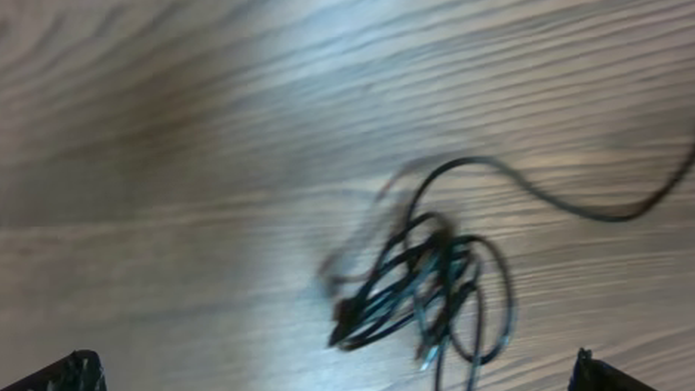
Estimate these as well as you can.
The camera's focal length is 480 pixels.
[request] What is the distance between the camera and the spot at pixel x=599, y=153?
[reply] 34.4 centimeters
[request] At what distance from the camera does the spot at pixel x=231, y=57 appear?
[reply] 29.0 centimeters
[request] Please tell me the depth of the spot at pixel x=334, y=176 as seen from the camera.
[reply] 31.9 centimeters
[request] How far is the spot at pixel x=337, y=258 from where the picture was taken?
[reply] 33.4 centimeters
